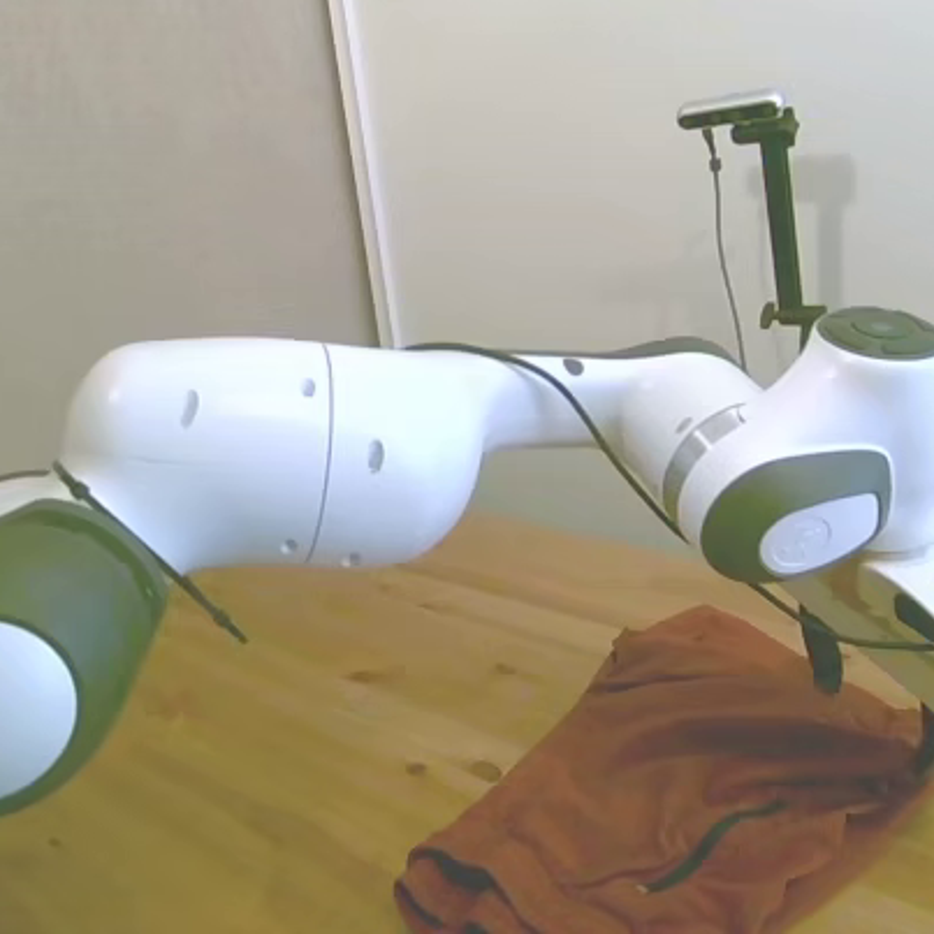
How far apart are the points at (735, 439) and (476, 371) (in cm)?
14.7
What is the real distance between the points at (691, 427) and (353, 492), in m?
0.224
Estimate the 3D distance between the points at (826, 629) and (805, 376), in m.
0.264
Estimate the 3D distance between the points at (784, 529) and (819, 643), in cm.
25.9
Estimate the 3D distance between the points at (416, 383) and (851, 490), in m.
0.238
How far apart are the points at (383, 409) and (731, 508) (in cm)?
20.2
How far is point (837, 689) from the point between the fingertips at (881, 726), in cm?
4.0
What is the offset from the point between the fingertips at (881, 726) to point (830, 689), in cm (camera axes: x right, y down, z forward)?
-2.6, -1.8, 2.6
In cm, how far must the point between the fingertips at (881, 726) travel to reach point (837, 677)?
4.3
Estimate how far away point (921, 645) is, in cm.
57.2
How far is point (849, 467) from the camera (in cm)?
48.4
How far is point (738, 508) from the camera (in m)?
0.486
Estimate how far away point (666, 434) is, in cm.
54.3
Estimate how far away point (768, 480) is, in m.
0.481
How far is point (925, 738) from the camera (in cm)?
61.6
